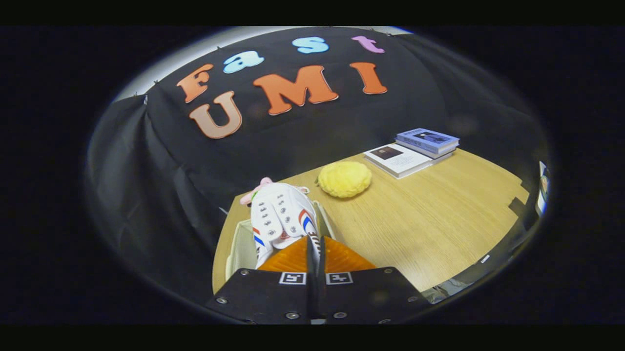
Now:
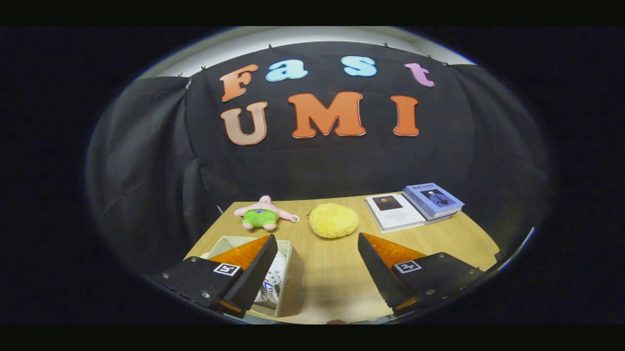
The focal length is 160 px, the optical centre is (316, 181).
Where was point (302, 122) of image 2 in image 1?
[274, 99]
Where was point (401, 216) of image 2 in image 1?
[406, 160]
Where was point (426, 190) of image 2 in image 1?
[417, 134]
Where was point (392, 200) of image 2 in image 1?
[390, 149]
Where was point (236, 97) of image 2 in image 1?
[199, 95]
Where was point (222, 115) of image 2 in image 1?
[191, 115]
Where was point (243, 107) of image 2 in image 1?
[210, 102]
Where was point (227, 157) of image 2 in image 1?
[210, 156]
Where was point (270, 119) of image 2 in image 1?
[241, 105]
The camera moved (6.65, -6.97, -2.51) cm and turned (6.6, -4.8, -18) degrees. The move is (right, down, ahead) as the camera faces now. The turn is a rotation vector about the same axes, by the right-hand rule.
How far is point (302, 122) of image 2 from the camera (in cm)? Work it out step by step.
Same point in image 1: (274, 99)
Lens distortion: too large to triangulate
Depth ≈ 70.1 cm
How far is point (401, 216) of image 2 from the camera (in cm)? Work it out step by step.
Same point in image 1: (406, 160)
Lens distortion: too large to triangulate
Depth ≈ 54.5 cm
